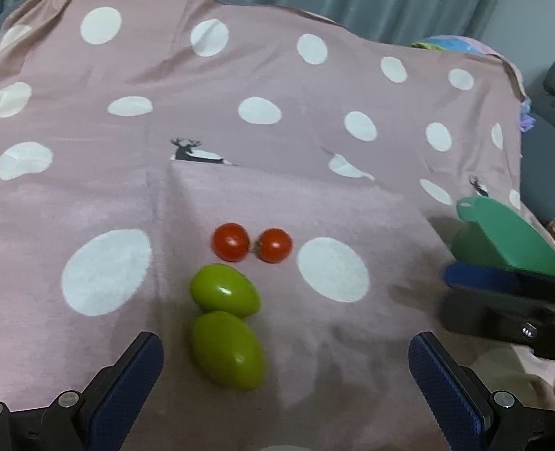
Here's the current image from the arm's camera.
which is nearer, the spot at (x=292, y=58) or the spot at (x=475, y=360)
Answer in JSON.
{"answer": "spot at (x=475, y=360)"}
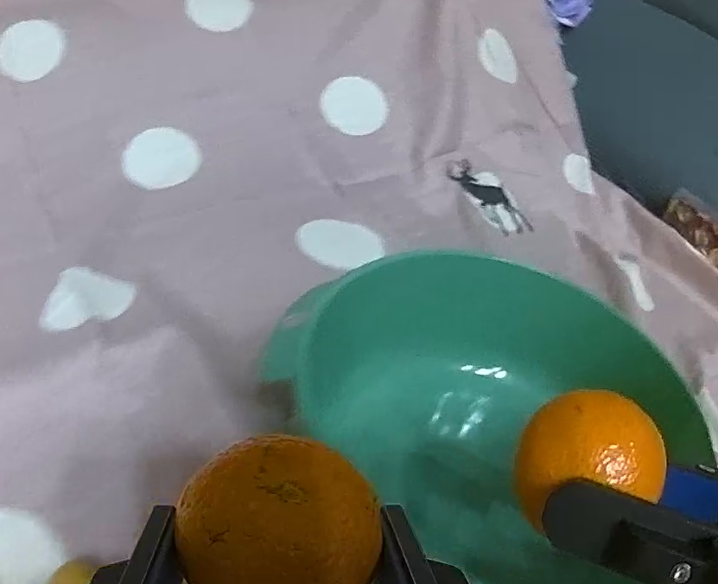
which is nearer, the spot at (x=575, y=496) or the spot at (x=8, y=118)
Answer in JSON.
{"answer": "spot at (x=575, y=496)"}
